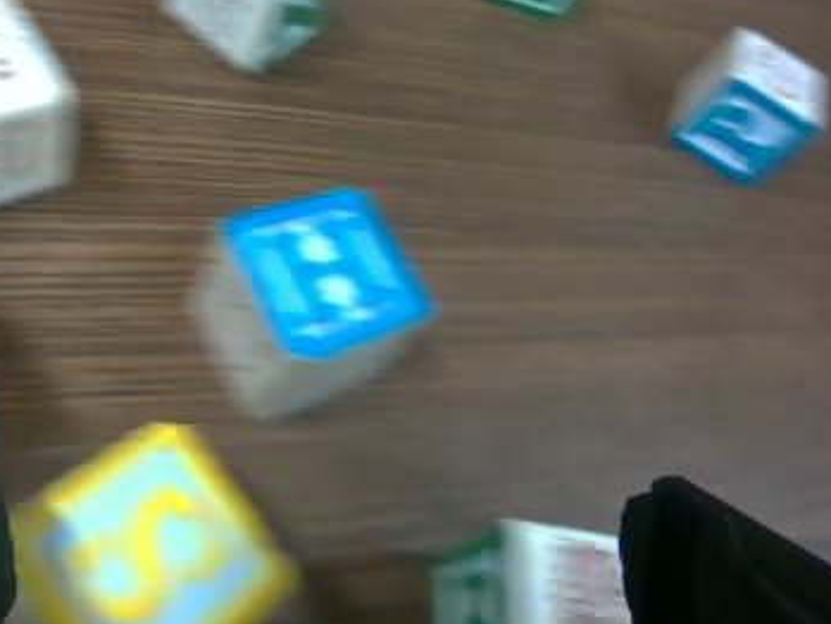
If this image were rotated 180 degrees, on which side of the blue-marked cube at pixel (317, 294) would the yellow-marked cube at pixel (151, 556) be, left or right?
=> Right
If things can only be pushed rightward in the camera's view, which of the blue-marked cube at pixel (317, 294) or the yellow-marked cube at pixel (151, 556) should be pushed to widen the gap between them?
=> The blue-marked cube
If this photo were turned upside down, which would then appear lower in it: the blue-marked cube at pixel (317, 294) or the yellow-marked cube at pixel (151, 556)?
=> The blue-marked cube
